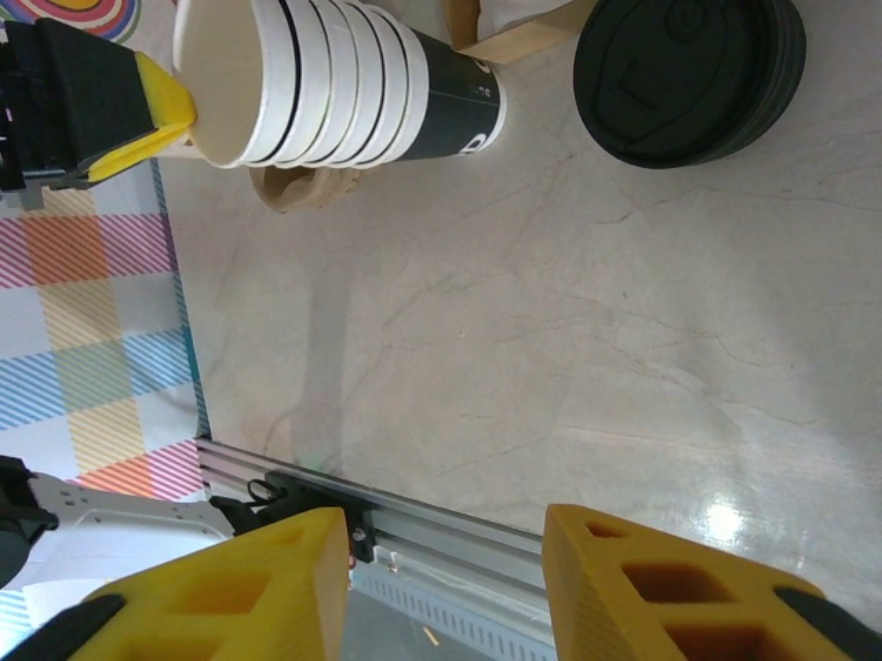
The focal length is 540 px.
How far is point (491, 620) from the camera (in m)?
0.483
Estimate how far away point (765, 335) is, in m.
0.295
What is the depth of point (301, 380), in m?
0.616
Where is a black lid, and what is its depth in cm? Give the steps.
Position in the image: (669, 76)
Endpoints: (575, 84), (768, 84)
Size in the image = 768 − 575 = 193 px
True size ≈ 8.1 cm
Depth = focal length × true size ÷ size in the image = 540 × 8.1 ÷ 193 = 22.7 cm
